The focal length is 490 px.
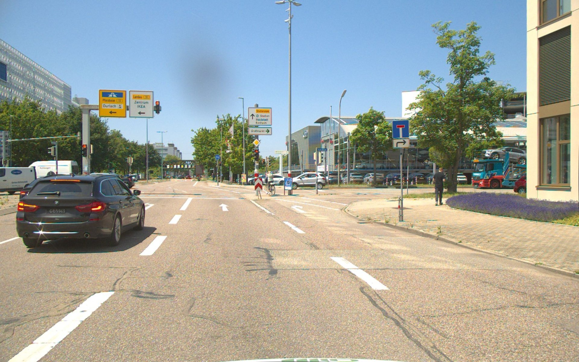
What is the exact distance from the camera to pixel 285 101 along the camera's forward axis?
115 feet

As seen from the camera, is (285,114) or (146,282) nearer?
(146,282)

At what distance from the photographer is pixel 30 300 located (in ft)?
19.7

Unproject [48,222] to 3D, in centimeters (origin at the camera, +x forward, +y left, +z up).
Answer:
(913, 461, -80)

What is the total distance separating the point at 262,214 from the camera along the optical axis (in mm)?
19459

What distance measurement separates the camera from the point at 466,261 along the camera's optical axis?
9273mm

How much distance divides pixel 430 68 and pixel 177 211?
22569mm

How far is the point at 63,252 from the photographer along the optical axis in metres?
9.82

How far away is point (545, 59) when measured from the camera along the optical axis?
2230 cm

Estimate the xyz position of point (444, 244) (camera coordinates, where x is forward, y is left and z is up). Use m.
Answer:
(11.94, -3.67, -1.55)

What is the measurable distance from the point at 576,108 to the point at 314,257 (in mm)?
16128

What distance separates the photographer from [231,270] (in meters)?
8.05

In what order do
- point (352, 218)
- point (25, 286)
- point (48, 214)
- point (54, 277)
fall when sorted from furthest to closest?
point (352, 218) → point (48, 214) → point (54, 277) → point (25, 286)

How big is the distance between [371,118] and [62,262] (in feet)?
147

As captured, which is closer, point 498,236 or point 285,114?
point 498,236

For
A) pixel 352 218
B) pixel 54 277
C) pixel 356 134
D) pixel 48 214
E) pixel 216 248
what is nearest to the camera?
pixel 54 277

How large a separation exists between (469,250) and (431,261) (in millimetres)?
2246

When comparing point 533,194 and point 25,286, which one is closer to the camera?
point 25,286

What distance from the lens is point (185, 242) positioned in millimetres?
11283

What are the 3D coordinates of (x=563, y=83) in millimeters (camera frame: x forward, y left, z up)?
(21213, -11717, 3928)

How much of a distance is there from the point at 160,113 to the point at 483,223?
24763 millimetres

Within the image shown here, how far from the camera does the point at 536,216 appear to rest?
16514 millimetres

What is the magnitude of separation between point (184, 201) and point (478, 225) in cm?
1679
